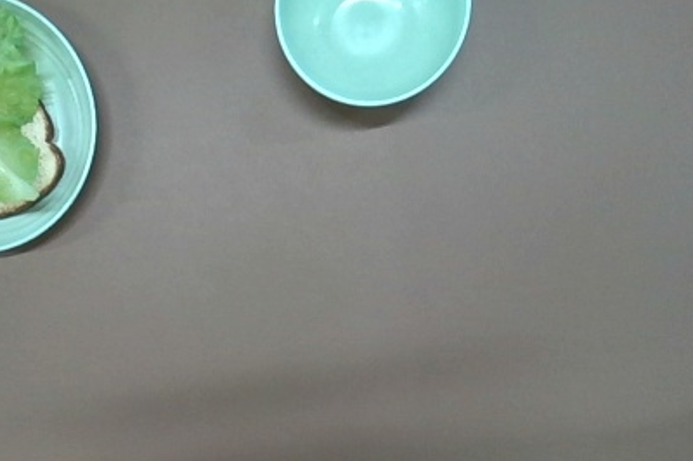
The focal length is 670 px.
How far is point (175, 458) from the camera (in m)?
0.565
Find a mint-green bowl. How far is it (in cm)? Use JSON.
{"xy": [371, 4], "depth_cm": 50.0}
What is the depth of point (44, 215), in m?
0.532
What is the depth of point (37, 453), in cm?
57.1
